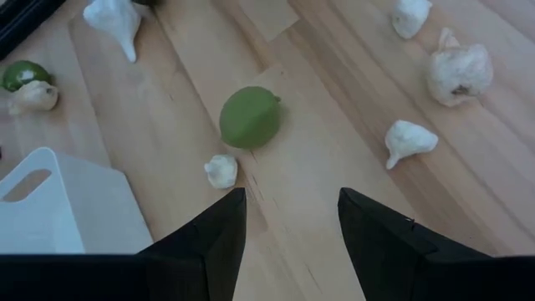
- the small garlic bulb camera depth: 0.247 metres.
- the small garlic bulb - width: 0.029 metres.
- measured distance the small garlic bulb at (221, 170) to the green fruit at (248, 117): 0.055 metres.
